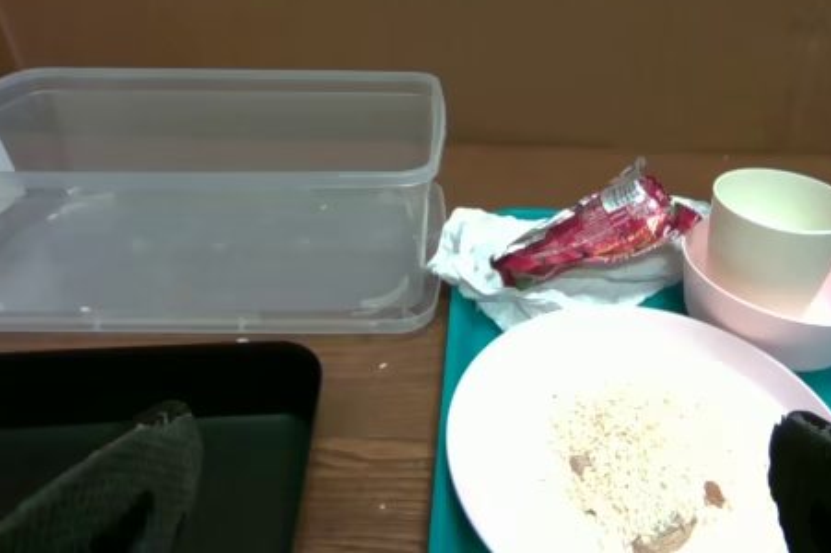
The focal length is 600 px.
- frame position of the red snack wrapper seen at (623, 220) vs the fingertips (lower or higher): higher
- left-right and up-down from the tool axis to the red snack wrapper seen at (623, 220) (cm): 8.0 to the right, then 8.4 down
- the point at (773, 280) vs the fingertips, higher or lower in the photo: higher
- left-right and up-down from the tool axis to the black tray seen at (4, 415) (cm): 23.3 to the left, then 13.6 down
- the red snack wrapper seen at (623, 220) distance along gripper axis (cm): 25.3
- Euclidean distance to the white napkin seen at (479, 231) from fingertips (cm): 29.5
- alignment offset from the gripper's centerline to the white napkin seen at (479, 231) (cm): 0.6 to the left, then 10.4 down
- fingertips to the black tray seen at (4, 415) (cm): 30.6
